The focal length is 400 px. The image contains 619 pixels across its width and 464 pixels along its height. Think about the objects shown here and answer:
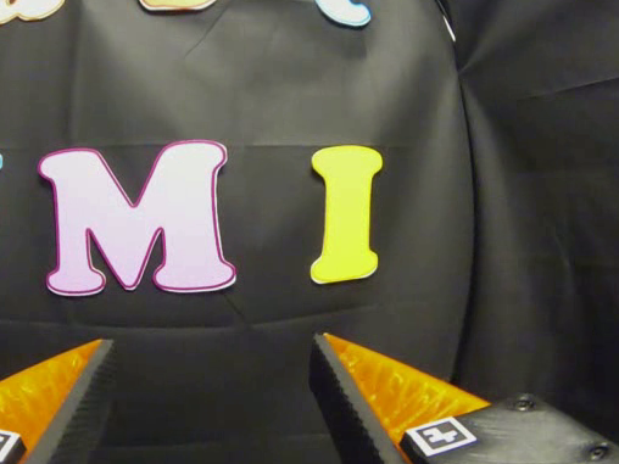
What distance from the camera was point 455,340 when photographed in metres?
0.819

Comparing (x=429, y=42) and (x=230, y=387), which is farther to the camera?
(x=429, y=42)

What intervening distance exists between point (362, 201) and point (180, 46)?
1.554ft

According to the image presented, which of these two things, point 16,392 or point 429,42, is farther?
point 429,42

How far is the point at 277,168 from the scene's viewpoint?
0.687 m

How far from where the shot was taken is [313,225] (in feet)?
2.323

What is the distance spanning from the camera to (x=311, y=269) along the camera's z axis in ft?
2.312

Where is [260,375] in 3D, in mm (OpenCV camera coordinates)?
(-74, 296, 671)

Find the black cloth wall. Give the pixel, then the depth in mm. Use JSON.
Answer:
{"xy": [522, 155], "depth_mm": 775}

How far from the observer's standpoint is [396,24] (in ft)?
2.629

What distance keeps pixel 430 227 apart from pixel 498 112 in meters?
0.344

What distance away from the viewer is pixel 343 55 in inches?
29.32

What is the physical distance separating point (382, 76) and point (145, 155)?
515 mm

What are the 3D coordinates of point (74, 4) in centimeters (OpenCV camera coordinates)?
(-43.4, -50.7, 55.3)

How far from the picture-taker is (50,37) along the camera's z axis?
21.36 inches

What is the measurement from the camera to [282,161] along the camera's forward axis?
0.691m

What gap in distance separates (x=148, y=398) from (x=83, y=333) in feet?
0.576

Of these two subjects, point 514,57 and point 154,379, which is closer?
point 154,379
